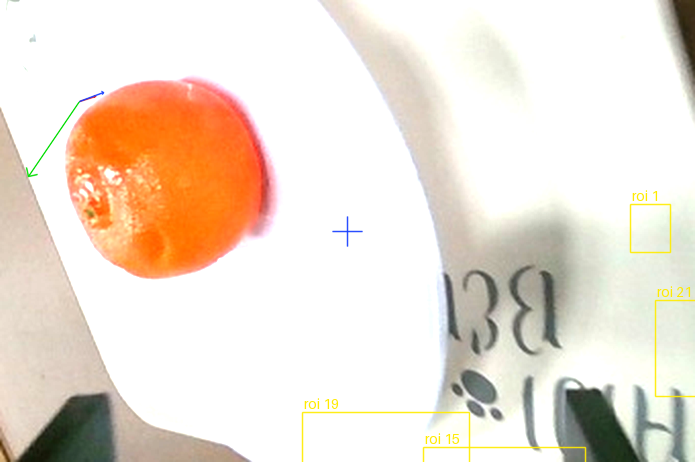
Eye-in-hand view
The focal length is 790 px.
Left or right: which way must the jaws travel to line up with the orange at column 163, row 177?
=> Left.
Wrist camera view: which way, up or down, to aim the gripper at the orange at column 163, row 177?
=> Up.
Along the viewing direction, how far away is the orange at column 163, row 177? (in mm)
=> 271 mm.
